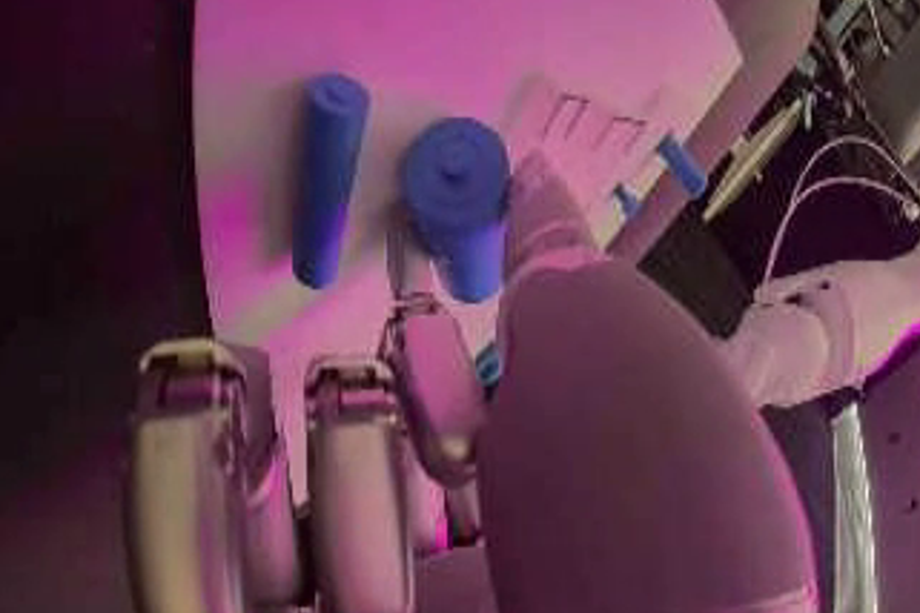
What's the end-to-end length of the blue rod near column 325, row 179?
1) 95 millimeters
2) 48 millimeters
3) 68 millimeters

2

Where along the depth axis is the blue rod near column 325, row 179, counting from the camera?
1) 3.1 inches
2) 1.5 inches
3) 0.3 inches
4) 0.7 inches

1

